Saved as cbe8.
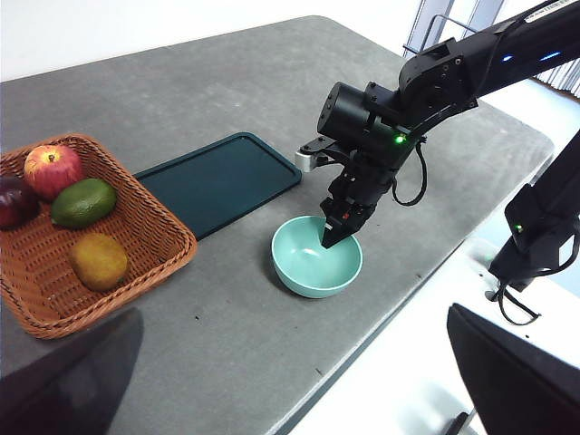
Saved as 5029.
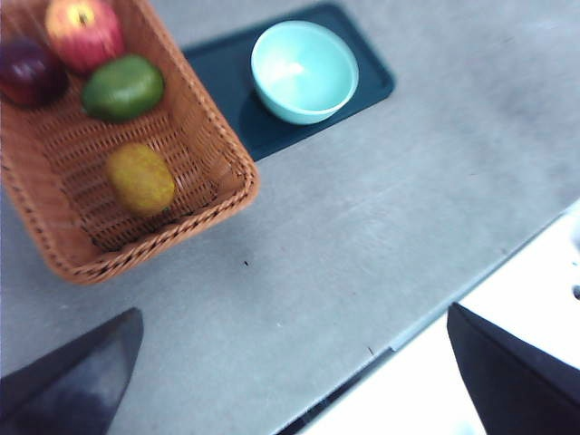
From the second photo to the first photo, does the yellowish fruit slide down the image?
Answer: yes
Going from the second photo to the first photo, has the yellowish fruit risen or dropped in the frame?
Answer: dropped
